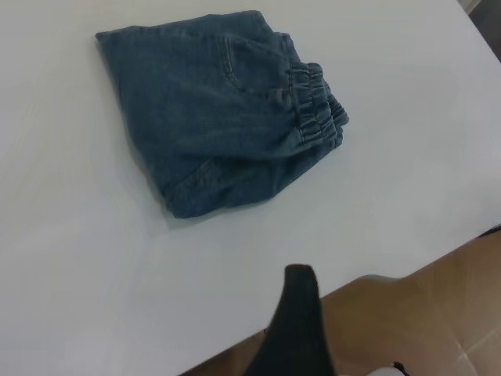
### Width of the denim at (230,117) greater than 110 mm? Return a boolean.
true

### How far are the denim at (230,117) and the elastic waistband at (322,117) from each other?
around 108 mm

